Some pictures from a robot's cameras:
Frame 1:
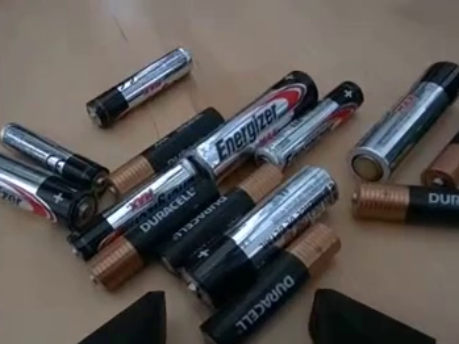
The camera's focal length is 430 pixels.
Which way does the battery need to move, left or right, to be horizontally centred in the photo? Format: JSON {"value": "left"}
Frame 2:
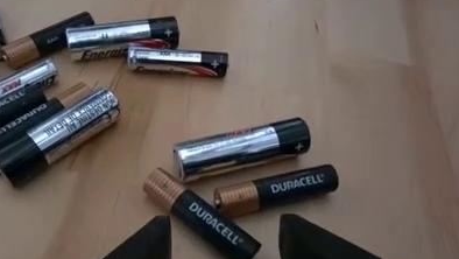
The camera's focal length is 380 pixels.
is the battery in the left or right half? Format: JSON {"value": "left"}
